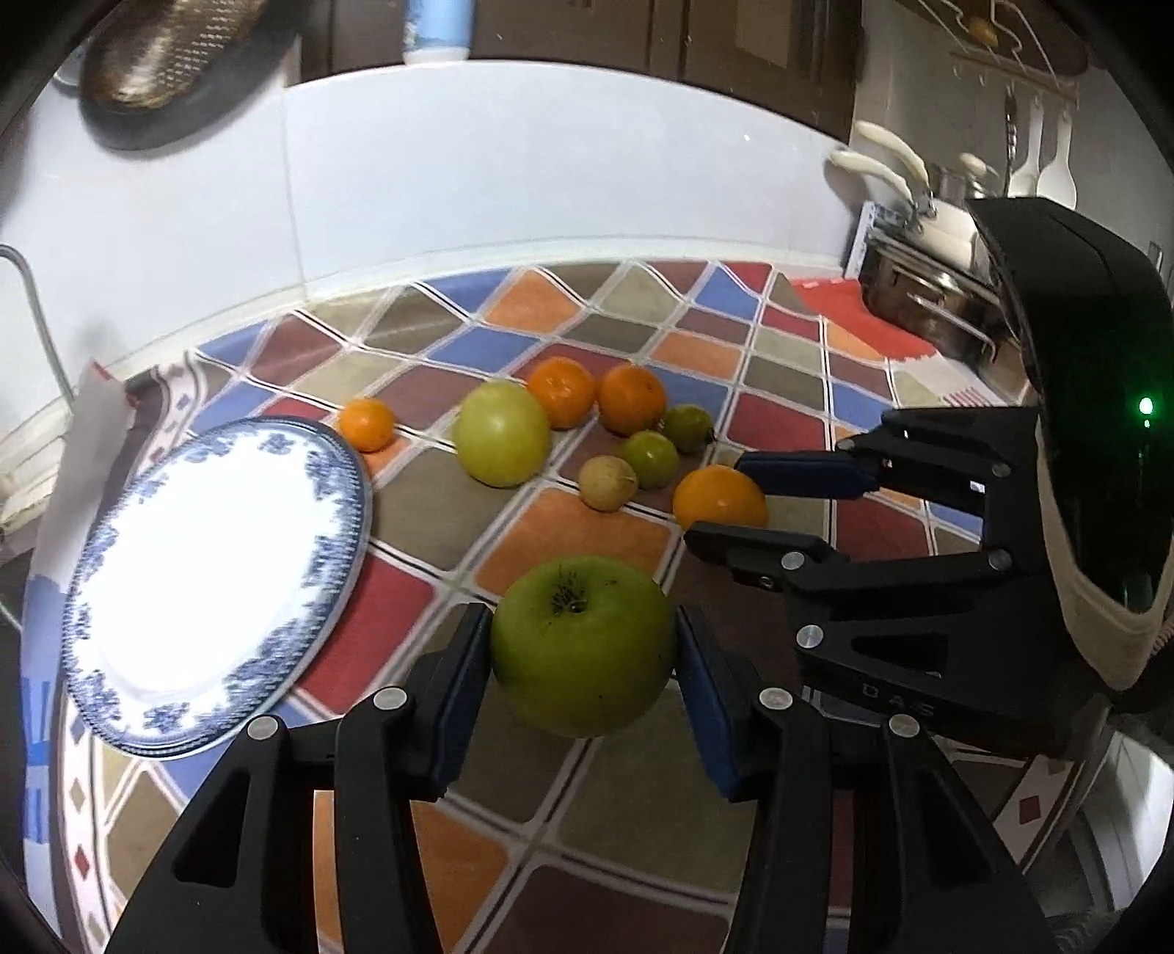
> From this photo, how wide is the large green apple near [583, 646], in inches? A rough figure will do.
I'd put it at 2 inches.
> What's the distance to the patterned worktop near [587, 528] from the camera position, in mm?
211 millimeters.
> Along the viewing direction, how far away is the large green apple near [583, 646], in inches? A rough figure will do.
Depth: 4 inches.
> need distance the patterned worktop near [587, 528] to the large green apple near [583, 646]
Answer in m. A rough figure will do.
~0.11 meters
